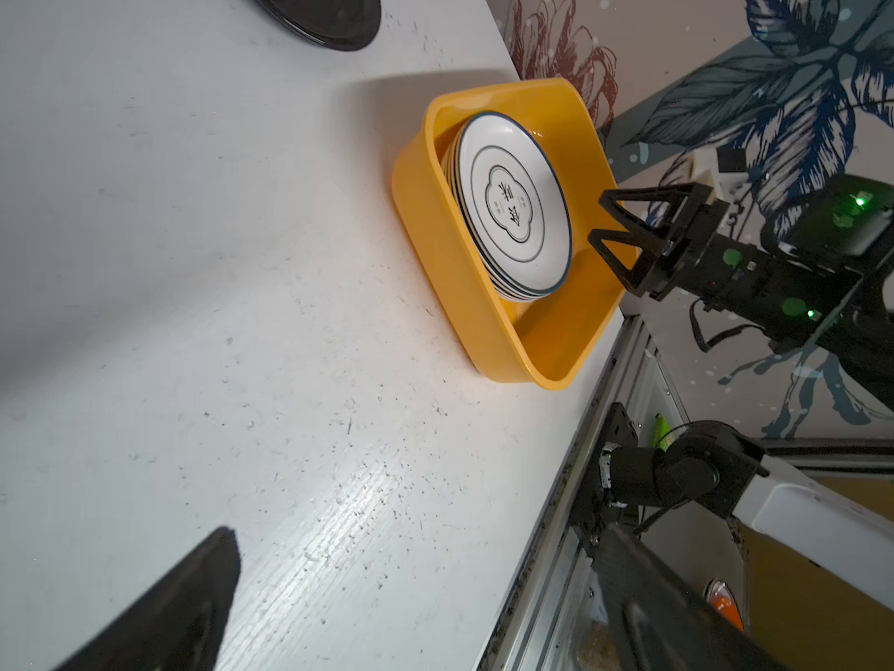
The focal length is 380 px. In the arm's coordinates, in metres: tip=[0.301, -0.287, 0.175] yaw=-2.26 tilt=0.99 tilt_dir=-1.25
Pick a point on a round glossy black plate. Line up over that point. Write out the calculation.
Round glossy black plate: pixel (339, 24)
Spot straight below the gripper: (230, 500)
Offset right in the picture ≈ 0.031 m
Offset up in the picture ≈ 0.351 m
Picture right, in the arm's axes = (cos(yaw), sin(yaw)) = (cos(-2.26), sin(-2.26)) = (-0.636, -0.772)
Picture up, in the arm's axes = (-sin(yaw), cos(yaw)) = (0.772, -0.636)
Move = offset right × picture right + offset up × picture up = 0.031 × (-0.636, -0.772) + 0.351 × (0.772, -0.636) = (0.251, -0.247) m
Target = tip + move = (0.301, -0.287) + (0.251, -0.247) = (0.552, -0.534) m
Distance to move = √(0.251² + (-0.247)²) = 0.352 m
Lined up already (within 0.02 m)? 0.352 ≥ 0.02, so no
